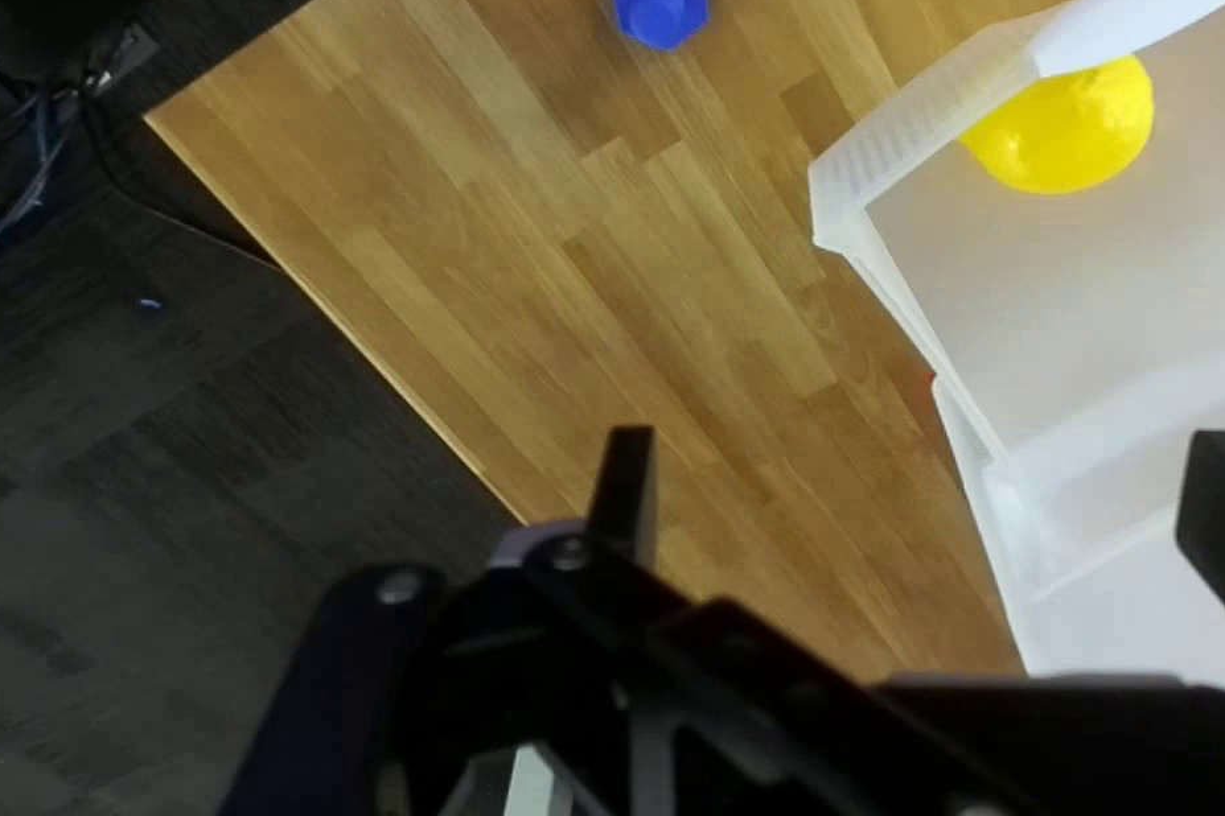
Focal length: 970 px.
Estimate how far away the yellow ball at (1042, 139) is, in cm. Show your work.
Physical size: about 5.8 cm
Edges: (977, 158), (1153, 109)
Size in the image = sqrt((1153 - 977)^2 + (158 - 109)^2) = 183 px
Depth = focal length * physical size / size in the image = 970 * 5.8 / 183 = 30.7 cm
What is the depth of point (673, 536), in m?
0.66
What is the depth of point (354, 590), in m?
0.10
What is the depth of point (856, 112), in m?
0.51
